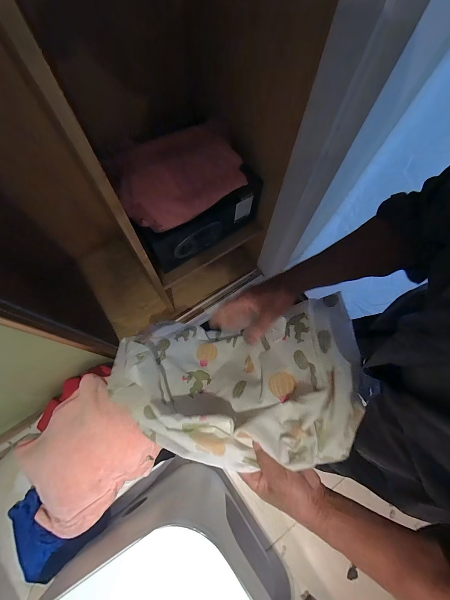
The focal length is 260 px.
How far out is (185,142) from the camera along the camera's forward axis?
701 mm

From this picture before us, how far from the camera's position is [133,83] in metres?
0.650

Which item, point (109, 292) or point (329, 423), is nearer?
point (329, 423)

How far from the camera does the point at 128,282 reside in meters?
1.075

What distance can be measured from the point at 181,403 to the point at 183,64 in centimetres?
75.4

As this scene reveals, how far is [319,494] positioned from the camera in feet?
1.192

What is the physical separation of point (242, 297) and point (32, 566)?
107.2 centimetres

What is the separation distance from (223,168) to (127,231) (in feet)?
1.132

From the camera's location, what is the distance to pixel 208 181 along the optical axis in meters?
0.716

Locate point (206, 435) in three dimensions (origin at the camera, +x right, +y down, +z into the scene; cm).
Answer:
(-3.1, 21.9, 41.5)

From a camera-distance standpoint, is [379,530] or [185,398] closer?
[379,530]

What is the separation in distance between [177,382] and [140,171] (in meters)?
0.556

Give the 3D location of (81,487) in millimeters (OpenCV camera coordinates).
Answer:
(-386, 504, 693)

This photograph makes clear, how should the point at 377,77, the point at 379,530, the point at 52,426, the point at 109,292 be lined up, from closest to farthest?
the point at 379,530
the point at 377,77
the point at 52,426
the point at 109,292

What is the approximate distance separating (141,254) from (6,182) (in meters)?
0.574

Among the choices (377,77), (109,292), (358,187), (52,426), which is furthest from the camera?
(109,292)

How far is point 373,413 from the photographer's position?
17.26 inches

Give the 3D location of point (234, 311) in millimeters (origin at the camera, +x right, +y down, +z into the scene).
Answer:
(41, 50, 1104)

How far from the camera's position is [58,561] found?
786 millimetres

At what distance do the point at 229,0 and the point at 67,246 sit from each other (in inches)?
34.18

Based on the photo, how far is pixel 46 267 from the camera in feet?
3.270

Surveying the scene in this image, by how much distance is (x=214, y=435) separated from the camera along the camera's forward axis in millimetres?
419

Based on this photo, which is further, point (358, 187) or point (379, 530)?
point (358, 187)
